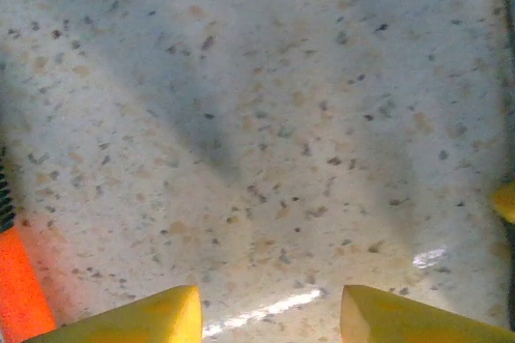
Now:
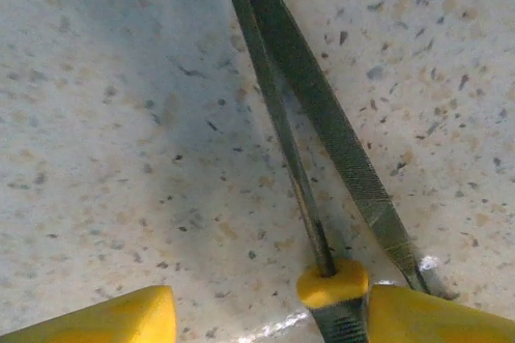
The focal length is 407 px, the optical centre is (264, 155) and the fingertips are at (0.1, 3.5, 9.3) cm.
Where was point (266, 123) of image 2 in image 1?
out of view
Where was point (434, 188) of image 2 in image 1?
out of view
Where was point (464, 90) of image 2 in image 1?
out of view
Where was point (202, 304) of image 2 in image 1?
[371, 212]
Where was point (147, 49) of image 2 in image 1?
out of view
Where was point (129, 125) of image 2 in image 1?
out of view
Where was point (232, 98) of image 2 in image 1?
out of view
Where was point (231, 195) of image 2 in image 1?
[436, 79]
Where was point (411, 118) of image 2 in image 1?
out of view
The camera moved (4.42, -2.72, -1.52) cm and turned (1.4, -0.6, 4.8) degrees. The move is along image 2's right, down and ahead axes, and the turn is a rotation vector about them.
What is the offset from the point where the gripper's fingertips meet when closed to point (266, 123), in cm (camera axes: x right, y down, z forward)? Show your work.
In image 1: out of view, so can't triangulate
Estimated depth: about 9.6 cm
Right of the camera = (x - centre x) * depth / focal length = (266 - 264) * 9.6 / 407 = 0.0 cm
Down from the camera = (y - centre y) * depth / focal length = (123 - 155) * 9.6 / 407 = -0.8 cm
Offset = (right, down, depth) - fingertips = (0.0, -0.8, 9.6) - (0.1, 3.5, 9.3) = (-0.1, -4.3, 0.3) cm
If I closed now, would that point be between the fingertips? no
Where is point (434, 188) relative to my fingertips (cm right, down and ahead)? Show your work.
In image 1: out of view, so can't triangulate
Estimated depth: about 9.8 cm
Right of the camera = (x - centre x) * depth / focal length = (434 - 264) * 9.8 / 407 = 4.1 cm
Down from the camera = (y - centre y) * depth / focal length = (188 - 155) * 9.8 / 407 = 0.8 cm
Offset = (right, down, depth) - fingertips = (4.1, 0.8, 9.8) - (0.1, 3.5, 9.3) = (4.0, -2.7, 0.5) cm
If I closed now, would that point be between the fingertips? no
